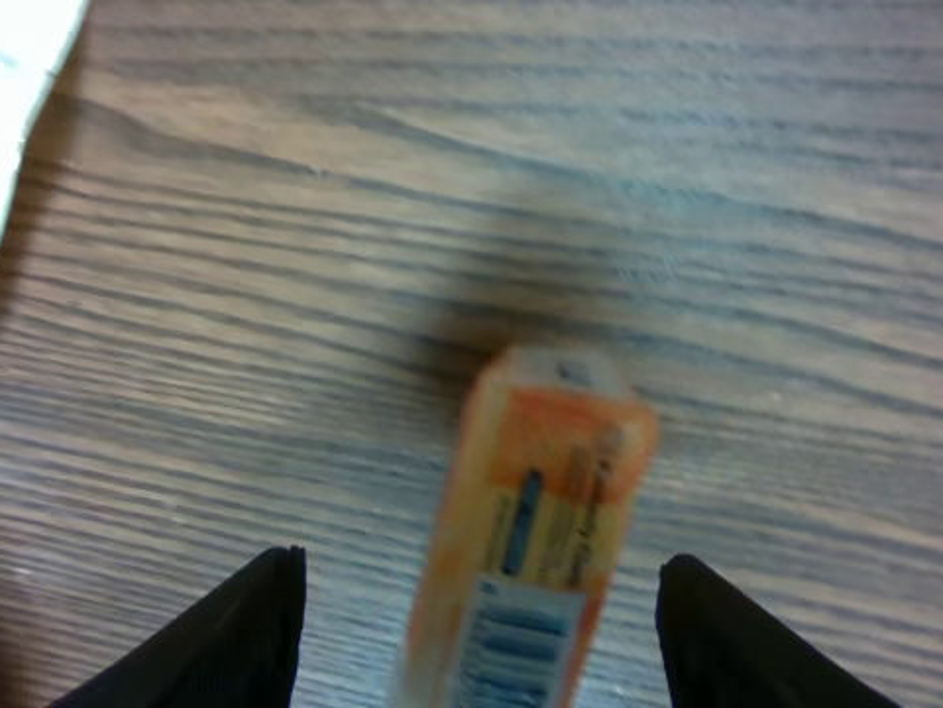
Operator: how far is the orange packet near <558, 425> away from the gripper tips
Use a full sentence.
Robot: From the end effector fingertips to the orange packet near <558, 425> it is 2.9 cm.
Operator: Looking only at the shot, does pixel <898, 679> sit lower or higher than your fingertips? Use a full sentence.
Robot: In the shot, pixel <898, 679> appears lower than the fingertips.
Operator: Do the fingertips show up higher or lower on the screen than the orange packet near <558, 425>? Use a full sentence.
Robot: The fingertips are lower in the image.
